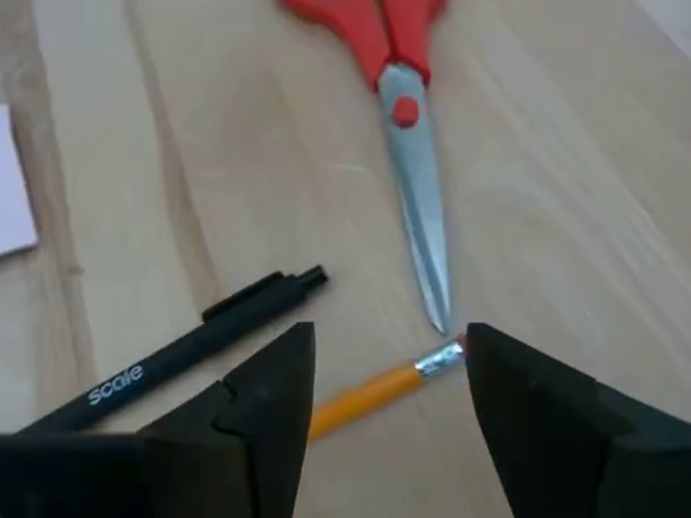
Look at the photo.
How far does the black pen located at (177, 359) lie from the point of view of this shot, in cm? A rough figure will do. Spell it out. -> Fourteen centimetres
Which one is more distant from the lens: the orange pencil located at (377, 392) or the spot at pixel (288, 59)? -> The spot at pixel (288, 59)
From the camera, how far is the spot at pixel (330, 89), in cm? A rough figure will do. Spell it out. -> Eighteen centimetres
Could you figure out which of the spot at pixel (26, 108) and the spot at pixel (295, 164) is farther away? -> The spot at pixel (26, 108)
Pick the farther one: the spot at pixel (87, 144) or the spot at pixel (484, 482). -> The spot at pixel (87, 144)
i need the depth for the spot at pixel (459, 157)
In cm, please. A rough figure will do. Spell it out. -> Sixteen centimetres
